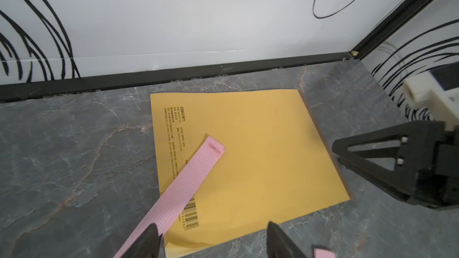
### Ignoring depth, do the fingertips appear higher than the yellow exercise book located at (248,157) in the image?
nope

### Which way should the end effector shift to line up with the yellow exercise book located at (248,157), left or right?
right

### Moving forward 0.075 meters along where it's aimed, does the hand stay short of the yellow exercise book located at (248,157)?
yep

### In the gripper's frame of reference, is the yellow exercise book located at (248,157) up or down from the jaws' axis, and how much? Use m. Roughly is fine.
0.04 down

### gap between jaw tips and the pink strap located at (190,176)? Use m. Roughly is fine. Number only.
0.10

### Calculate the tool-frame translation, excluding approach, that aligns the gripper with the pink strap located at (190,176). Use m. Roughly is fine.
0.02 left, then 0.04 down

